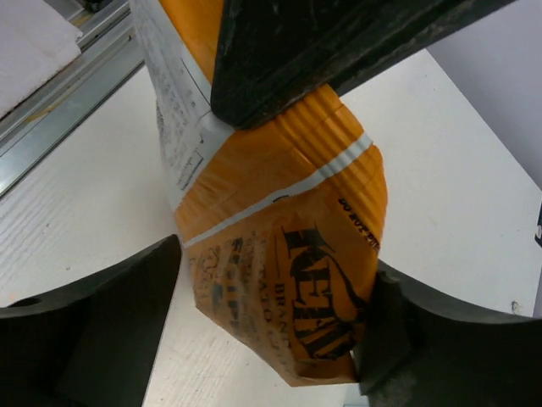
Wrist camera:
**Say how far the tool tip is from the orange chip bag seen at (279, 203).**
64 millimeters away.

